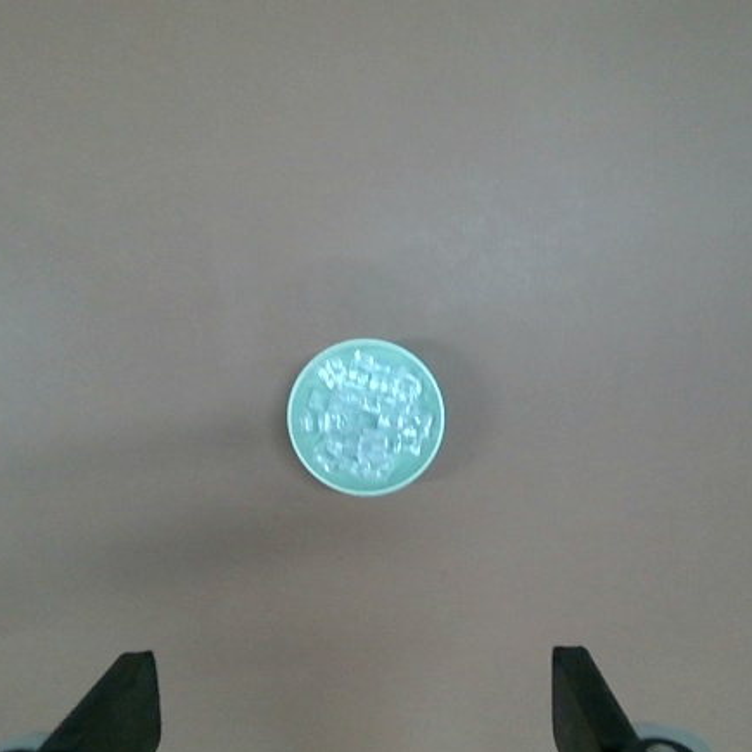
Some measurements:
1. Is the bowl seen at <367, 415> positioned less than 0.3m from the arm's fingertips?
No.
